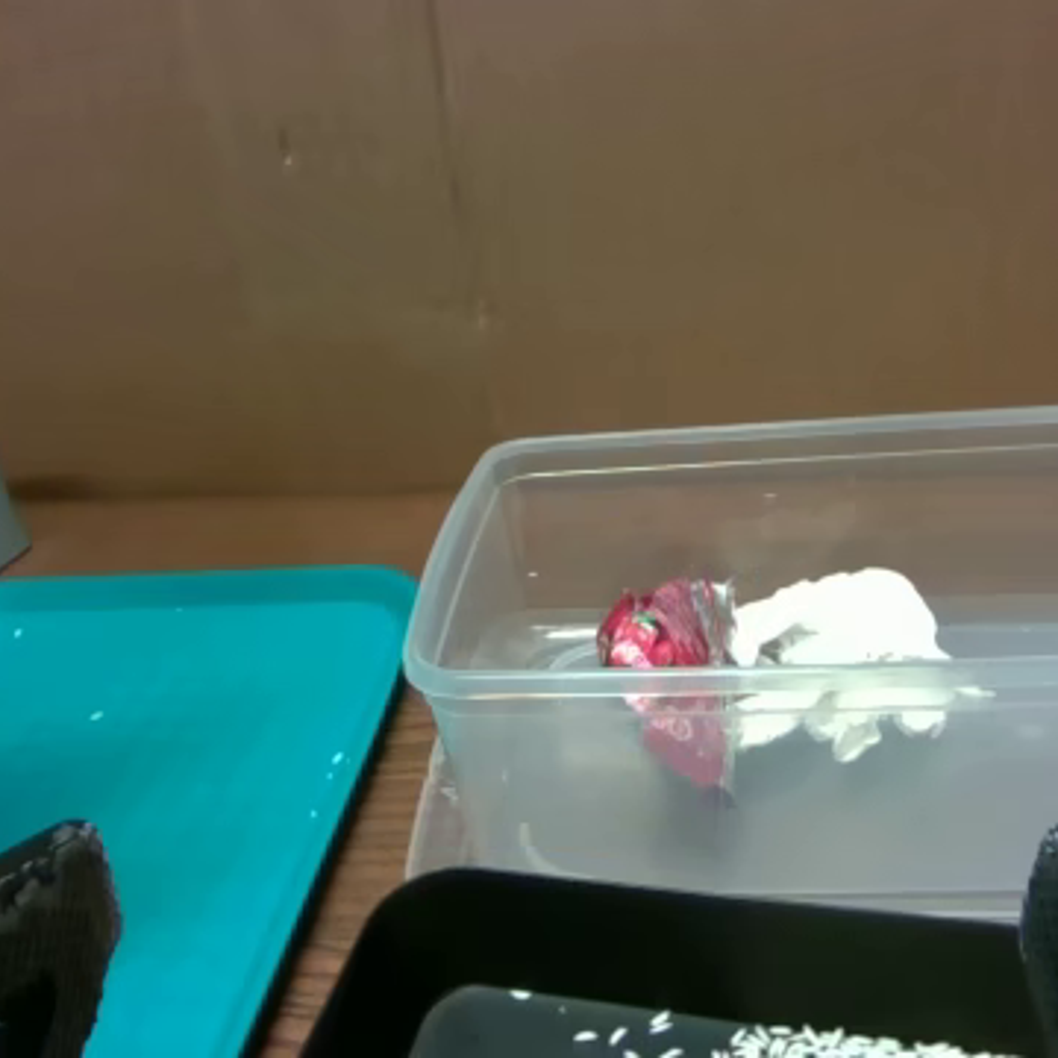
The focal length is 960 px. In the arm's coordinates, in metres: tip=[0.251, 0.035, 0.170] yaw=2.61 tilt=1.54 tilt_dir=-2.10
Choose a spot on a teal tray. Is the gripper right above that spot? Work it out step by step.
Teal tray: at (157, 706)
Spot straight below the gripper: below the image
Gap right in the image ≈ -0.209 m
Gap up in the image ≈ 0.291 m
Image right, in the arm's axes = (cos(yaw), sin(yaw)) = (cos(2.61), sin(2.61)) = (-0.862, 0.507)
Image up, in the arm's axes = (-sin(yaw), cos(yaw)) = (-0.507, -0.862)
Move = gap right * image right + gap up * image up = -0.209 * (-0.862, 0.507) + 0.291 * (-0.507, -0.862) = (0.033, -0.357) m
New position = tip + move = (0.251, 0.035) + (0.033, -0.357) = (0.284, -0.322) m
Length of the move = sqrt(0.033^2 + (-0.357)^2) = 0.359 m
Lined up (within 0.02 m)? 0.359 >= 0.02, so no
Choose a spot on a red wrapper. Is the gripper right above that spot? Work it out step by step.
Red wrapper: at (668, 627)
Spot straight below the gripper: below the image
Gap right in the image ≈ 0.029 m
Gap up in the image ≈ 0.266 m
Image right, in the arm's axes = (cos(yaw), sin(yaw)) = (cos(2.61), sin(2.61)) = (-0.862, 0.507)
Image up, in the arm's axes = (-sin(yaw), cos(yaw)) = (-0.507, -0.862)
Move = gap right * image right + gap up * image up = 0.029 * (-0.862, 0.507) + 0.266 * (-0.507, -0.862) = (-0.160, -0.215) m
New position = tip + move = (0.251, 0.035) + (-0.160, -0.215) = (0.091, -0.180) m
Length of the move = sqrt((-0.160)^2 + (-0.215)^2) = 0.268 m
Lined up (within 0.02 m)? 0.268 >= 0.02, so no
